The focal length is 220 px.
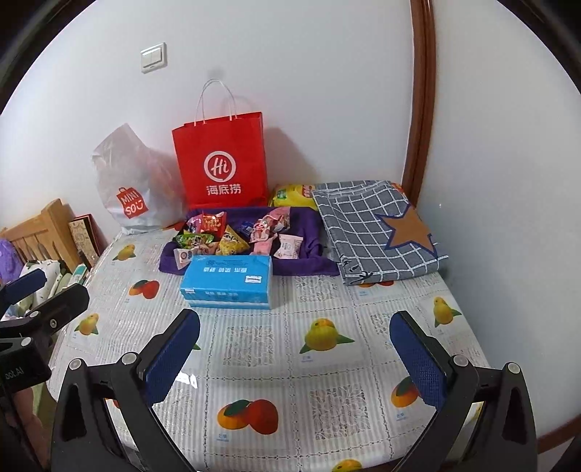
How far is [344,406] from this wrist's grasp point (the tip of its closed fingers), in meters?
0.224

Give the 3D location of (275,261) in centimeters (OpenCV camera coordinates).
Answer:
(-3.7, 2.7, 42.3)

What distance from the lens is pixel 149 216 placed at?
0.528 m

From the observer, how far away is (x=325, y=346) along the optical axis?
0.319 meters

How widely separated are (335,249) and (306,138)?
351 millimetres

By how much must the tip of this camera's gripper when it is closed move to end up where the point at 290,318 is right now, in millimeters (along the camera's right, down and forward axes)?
(-9, 83, 236)

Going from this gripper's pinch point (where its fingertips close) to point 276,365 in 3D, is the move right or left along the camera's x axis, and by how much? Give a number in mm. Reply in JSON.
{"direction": "left", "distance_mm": 28}

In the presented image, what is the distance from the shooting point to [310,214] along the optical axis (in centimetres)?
55.1

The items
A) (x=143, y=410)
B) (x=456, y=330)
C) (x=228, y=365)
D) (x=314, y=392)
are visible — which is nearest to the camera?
(x=143, y=410)

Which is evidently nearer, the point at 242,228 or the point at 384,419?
the point at 384,419

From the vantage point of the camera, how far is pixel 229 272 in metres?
0.363

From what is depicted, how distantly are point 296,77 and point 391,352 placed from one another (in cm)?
67.1

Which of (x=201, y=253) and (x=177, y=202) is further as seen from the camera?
(x=177, y=202)

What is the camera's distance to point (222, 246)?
0.438m

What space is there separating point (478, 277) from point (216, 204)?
711mm

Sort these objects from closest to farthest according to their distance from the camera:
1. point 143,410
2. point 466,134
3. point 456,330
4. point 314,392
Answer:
point 143,410 < point 314,392 < point 456,330 < point 466,134

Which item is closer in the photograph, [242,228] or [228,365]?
[228,365]

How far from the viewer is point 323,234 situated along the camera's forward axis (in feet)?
1.794

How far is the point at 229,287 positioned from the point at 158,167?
0.422 m

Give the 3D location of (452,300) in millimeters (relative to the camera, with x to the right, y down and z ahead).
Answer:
(329, 110, 374)

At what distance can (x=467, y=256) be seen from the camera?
449mm

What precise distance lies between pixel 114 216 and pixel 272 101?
57.1cm

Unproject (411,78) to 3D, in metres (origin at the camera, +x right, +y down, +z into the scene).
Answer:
(0.358, -0.520, 0.471)

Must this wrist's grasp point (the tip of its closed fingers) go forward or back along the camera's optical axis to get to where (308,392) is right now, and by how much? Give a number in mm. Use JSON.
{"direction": "forward", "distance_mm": 133}

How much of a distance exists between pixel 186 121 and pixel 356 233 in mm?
571

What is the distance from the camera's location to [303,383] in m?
0.273

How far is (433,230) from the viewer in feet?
1.985
